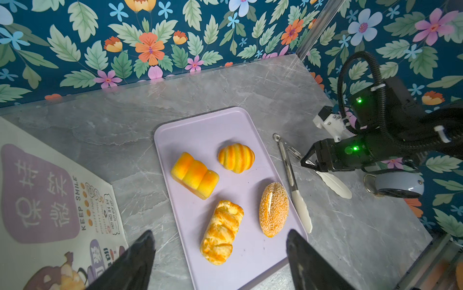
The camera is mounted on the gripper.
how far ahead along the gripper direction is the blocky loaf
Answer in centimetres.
19.3 cm

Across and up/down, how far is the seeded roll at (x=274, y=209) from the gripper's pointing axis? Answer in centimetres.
right: 10.9 cm, down: 18.4 cm

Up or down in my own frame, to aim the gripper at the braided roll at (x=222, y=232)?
down

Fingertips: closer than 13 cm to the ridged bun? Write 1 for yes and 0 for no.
0

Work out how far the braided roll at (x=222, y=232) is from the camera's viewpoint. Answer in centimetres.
31.1 cm

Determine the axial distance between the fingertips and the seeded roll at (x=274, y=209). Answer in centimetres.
19.1 cm

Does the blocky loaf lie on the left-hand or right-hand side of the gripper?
left

